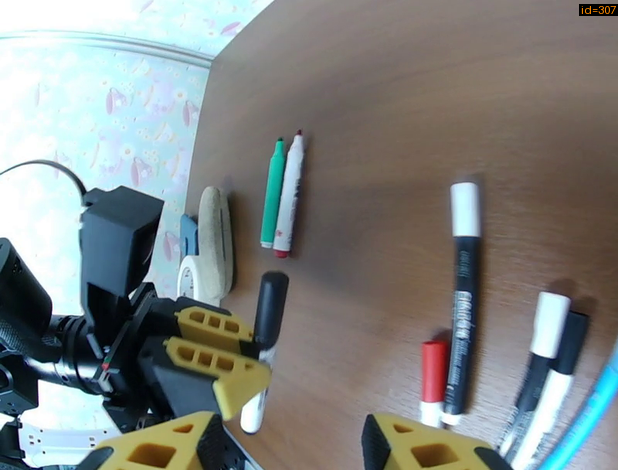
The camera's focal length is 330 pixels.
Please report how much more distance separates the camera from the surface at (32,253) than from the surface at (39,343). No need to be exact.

351 mm

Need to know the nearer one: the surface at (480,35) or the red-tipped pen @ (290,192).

the surface at (480,35)

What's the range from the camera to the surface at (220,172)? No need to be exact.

500 mm

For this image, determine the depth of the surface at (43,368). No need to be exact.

167 mm

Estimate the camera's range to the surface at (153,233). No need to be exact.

160 mm

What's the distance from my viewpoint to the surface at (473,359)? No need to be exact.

170 mm

